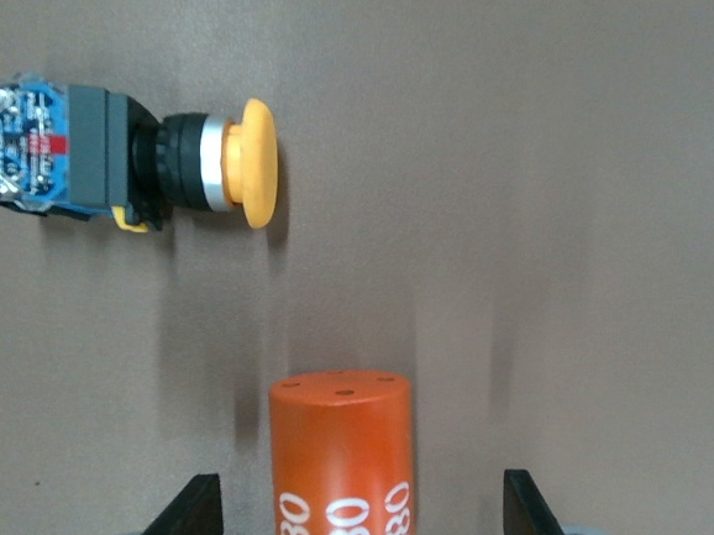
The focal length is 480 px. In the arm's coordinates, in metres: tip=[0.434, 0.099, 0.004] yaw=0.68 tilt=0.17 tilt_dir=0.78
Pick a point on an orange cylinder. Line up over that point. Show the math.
Orange cylinder: pixel (344, 483)
Spot straight below the gripper: (365, 483)
Error right in the picture ≈ -0.008 m
Error up in the picture ≈ 0.011 m
Picture right, in the arm's axes = (cos(yaw), sin(yaw)) = (cos(0.68), sin(0.68)) = (0.778, 0.629)
Picture up, in the arm's axes = (-sin(yaw), cos(yaw)) = (-0.629, 0.778)
Move = error right × picture right + error up × picture up = -0.008 × (0.778, 0.629) + 0.011 × (-0.629, 0.778) = (-0.013, 0.004) m
Target = tip + move = (0.434, 0.099) + (-0.013, 0.004) = (0.421, 0.103) m
Length of the move = √((-0.013)² + 0.004²) = 0.014 m
Lined up already (within 0.02 m)? 0.014 < 0.02, so yes
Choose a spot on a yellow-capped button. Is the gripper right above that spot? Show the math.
Yellow-capped button: pixel (146, 153)
Spot straight below the gripper: (365, 483)
Error right in the picture ≈ -0.062 m
Error up in the picture ≈ 0.108 m
Picture right, in the arm's axes = (cos(yaw), sin(yaw)) = (cos(0.68), sin(0.68)) = (0.778, 0.629)
Picture up, in the arm's axes = (-sin(yaw), cos(yaw)) = (-0.629, 0.778)
Move = error right × picture right + error up × picture up = -0.062 × (0.778, 0.629) + 0.108 × (-0.629, 0.778) = (-0.116, 0.045) m
Target = tip + move = (0.434, 0.099) + (-0.116, 0.045) = (0.318, 0.144) m
Length of the move = √((-0.116)² + 0.045²) = 0.124 m
Lined up (within 0.02 m)? 0.124 ≥ 0.02, so no
